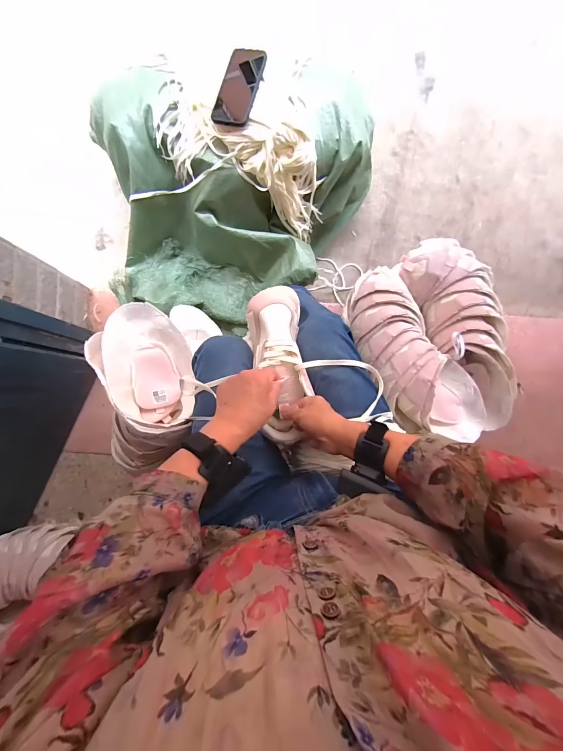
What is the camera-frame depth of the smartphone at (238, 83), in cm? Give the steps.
Edge pixels: (252, 49), (226, 125)
True size parallel to the image plane ≈ 17.1 cm
Size in pixels = sqrt((252 - 226)^2 + (125 - 49)^2) = 80 px
Focal length ≈ 300 px
Distance = focal length * true size / size in pixels = 300 * 17.1 / 80 = 64.1 cm
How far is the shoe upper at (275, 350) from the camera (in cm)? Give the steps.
Edge pixels: (269, 287), (293, 444)
True size parallel to the image plane ≈ 26.2 cm
Size in pixels = sqrt((293 - 269)^2 + (444 - 287)^2) = 159 px
Distance = focal length * true size / size in pixels = 300 * 26.2 / 159 = 49.4 cm
